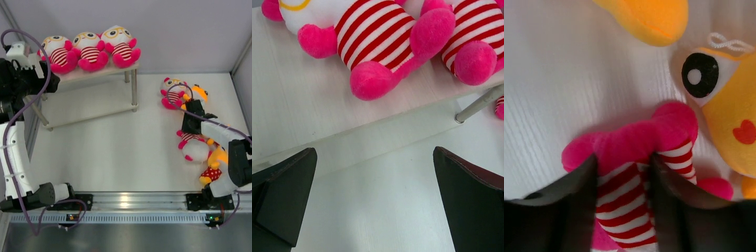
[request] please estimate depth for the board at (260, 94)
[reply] 225 millimeters
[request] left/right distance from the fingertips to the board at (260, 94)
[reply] 127 millimeters left
